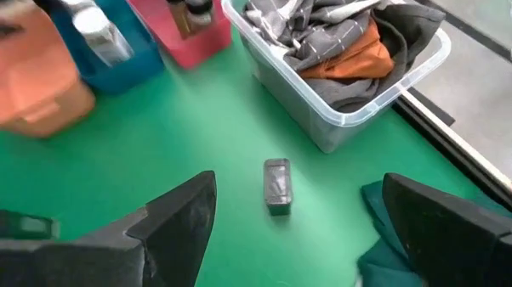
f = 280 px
**Question:** how far the teal cloth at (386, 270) from gripper fingers
(A) 56.7 centimeters
(B) 29.6 centimeters
**Answer:** B

